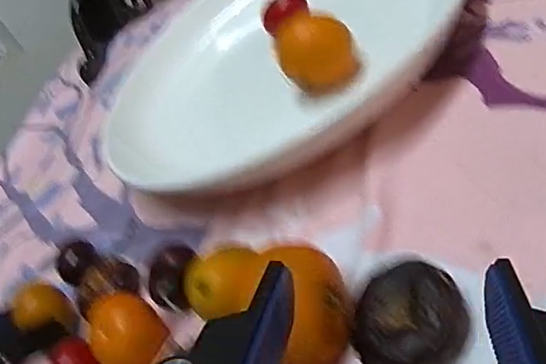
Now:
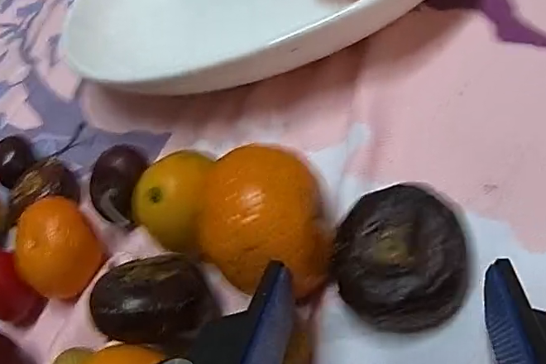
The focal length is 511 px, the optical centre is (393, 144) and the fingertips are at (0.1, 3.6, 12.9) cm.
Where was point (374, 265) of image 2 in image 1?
[384, 329]
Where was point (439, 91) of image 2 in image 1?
[437, 164]
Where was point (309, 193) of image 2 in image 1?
[331, 275]
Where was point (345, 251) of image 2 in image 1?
[361, 322]
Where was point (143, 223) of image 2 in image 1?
[194, 308]
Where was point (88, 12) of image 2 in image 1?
[124, 121]
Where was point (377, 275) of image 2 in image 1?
[388, 337]
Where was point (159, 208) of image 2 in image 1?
[207, 299]
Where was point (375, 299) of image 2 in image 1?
[389, 357]
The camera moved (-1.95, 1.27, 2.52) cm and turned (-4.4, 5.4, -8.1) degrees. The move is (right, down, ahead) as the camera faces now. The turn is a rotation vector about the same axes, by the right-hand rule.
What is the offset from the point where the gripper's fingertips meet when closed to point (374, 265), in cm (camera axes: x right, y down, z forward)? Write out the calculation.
In image 1: (384, 329)
Lens distortion: small
Without the rotation = (384, 329) rotated by (4.4, -5.4, 8.1) degrees = (314, 281)
Disparity in x = 314 - 374 = -60 px
Pixels from centre = 314 - 393 = -79 px
Depth = (focal length × move right - pixels from centre × move ahead) / disparity = (511 × (-1.95) - (-79) × 2.52) / (-60) = (-996.45 - (-199.08)) / (-60) = -797.37 / (-60) = 13.3 cm
Right of the camera = (x - centre x) × depth / focal length = (374 - 393) × 13.3 / 511 = -0.5 cm
Down from the camera = (y - centre y) × depth / focal length = (265 - 144) × 13.3 / 511 = 3.1 cm
From the fingertips = (right, down, depth) - fingertips = (-0.5, 3.1, 13.3) - (0.1, 3.6, 12.9) = (-0.6, -0.5, 0.4) cm
If I closed now, would that point be between the fingertips? yes
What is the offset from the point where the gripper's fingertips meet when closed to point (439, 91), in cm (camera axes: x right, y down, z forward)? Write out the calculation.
In image 1: (437, 164)
Lens distortion: small
Without the rotation = (437, 164) rotated by (4.4, -5.4, 8.1) degrees = (388, 127)
Disparity in x = 388 - 439 = -51 px
Pixels from centre = 388 - 393 = -5 px
Depth = (focal length × move right - pixels from centre × move ahead) / disparity = (511 × (-1.95) - (-5) × 2.52) / (-51) = (-996.45 - (-12.6)) / (-51) = -983.85 / (-51) = 19.3 cm
Right of the camera = (x - centre x) × depth / focal length = (439 - 393) × 19.3 / 511 = 1.7 cm
Down from the camera = (y - centre y) × depth / focal length = (91 - 144) × 19.3 / 511 = -2.0 cm
From the fingertips = (right, down, depth) - fingertips = (1.7, -2.0, 19.3) - (0.1, 3.6, 12.9) = (1.6, -5.6, 6.4) cm
If I closed now, would that point be between the fingertips? no
